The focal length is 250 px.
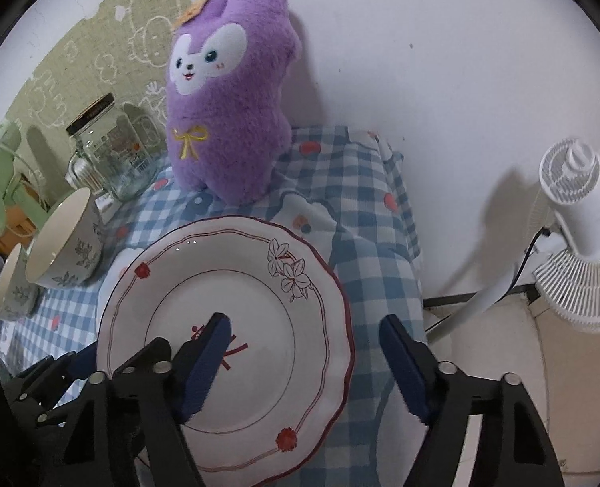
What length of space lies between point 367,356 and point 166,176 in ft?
0.984

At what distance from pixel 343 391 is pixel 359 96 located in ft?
0.956

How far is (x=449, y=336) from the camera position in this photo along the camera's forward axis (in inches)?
29.49

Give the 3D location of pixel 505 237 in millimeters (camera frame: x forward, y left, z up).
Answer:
(452, -507, 20)

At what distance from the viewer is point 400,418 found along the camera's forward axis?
10.4cm

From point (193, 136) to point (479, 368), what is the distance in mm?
1051

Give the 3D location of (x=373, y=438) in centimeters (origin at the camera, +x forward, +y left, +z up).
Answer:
(10.1, -4.1, -10.8)

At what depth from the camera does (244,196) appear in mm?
213

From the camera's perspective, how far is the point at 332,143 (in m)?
0.256

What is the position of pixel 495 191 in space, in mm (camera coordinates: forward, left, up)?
(344, -361, 101)

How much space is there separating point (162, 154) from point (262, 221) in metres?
0.247

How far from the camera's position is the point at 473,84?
20.4cm

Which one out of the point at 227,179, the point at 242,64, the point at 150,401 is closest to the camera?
the point at 150,401

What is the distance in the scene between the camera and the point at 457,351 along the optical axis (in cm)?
71.4

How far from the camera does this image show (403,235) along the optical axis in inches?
7.20

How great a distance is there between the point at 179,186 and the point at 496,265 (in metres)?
0.804

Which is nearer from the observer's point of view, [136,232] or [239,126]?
[239,126]

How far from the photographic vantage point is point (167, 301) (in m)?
0.163

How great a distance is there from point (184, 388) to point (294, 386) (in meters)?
0.071

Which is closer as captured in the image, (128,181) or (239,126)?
(239,126)

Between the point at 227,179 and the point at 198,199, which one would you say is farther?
the point at 198,199

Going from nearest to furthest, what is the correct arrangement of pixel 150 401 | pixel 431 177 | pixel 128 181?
pixel 150 401 → pixel 128 181 → pixel 431 177

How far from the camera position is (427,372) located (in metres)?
0.067
